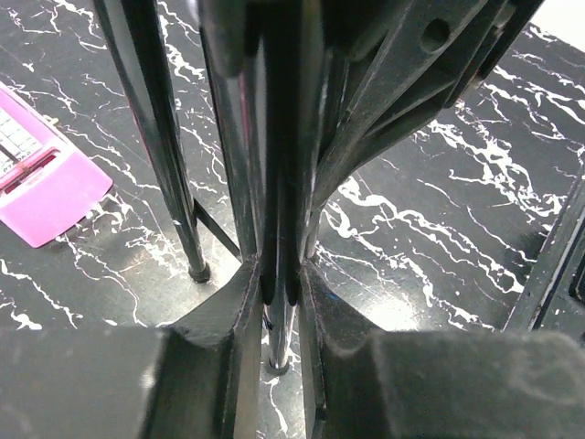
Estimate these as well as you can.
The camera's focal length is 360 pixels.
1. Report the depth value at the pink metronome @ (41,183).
The pink metronome @ (41,183) sits about 288 mm away.
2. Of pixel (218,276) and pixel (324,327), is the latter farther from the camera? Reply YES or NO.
NO
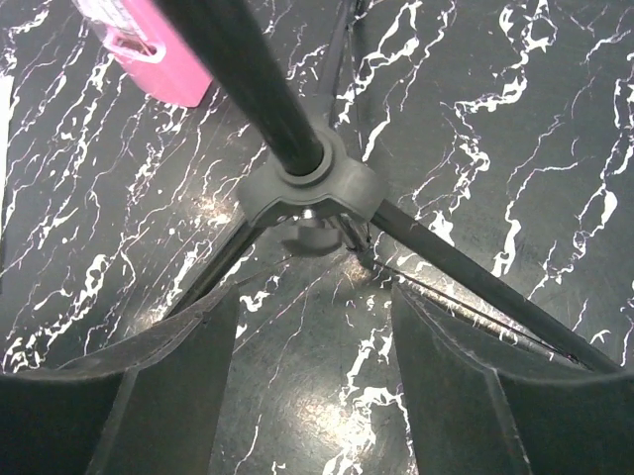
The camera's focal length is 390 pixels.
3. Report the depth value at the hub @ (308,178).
The hub @ (308,178) sits about 163 mm away.
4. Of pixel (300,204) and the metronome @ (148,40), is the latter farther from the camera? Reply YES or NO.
YES
